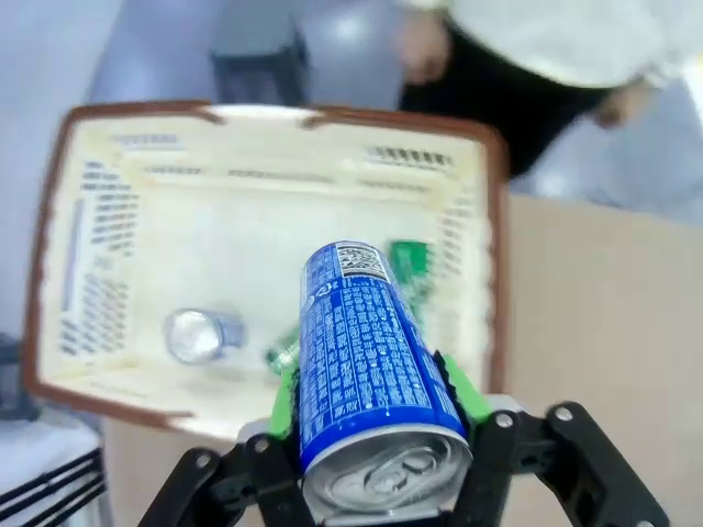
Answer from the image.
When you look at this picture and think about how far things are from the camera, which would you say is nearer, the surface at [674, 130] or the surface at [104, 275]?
surface at [104, 275]
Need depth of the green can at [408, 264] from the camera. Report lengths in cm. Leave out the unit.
43.2
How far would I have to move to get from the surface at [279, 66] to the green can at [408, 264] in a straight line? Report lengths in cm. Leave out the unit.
94.3
